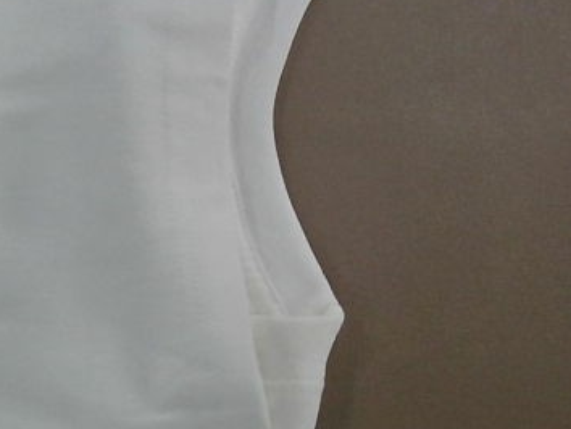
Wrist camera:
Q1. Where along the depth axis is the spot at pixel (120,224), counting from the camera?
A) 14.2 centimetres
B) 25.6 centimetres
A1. B)

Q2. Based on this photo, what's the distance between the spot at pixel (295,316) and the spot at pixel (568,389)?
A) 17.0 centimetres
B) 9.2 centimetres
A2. B)

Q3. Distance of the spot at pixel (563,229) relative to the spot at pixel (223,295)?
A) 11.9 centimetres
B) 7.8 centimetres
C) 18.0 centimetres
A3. A)

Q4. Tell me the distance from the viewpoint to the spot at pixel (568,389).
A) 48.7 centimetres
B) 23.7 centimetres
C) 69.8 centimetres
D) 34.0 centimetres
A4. B)

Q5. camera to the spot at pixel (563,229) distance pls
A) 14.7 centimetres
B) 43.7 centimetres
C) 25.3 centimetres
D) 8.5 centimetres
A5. C)

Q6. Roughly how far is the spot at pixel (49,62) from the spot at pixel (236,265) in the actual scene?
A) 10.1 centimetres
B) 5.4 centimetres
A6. A)

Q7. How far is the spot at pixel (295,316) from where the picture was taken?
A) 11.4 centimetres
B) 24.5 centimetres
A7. B)

